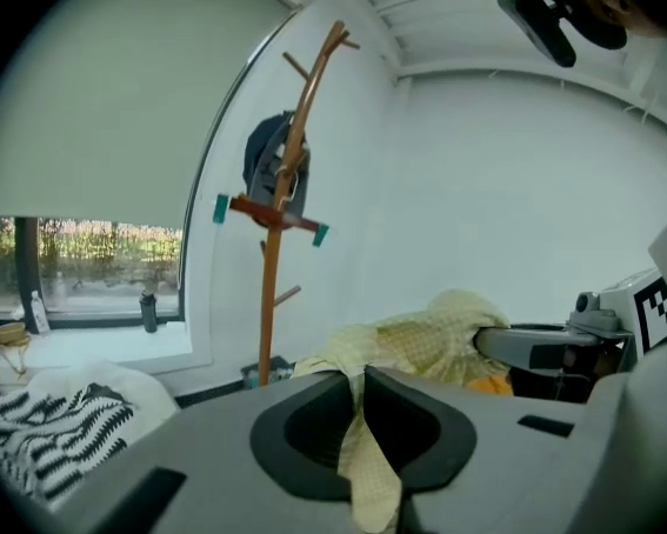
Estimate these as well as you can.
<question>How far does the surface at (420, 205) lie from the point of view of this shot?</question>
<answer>1054 mm</answer>
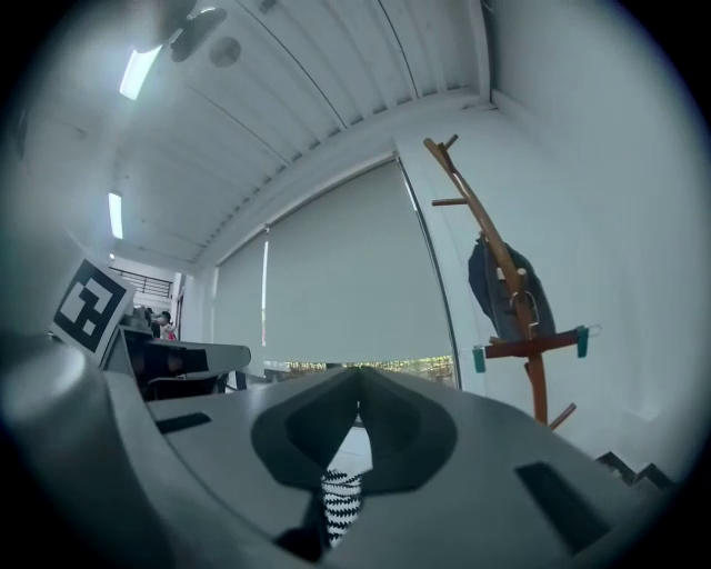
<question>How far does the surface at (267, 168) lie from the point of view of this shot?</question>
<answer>1626 mm</answer>
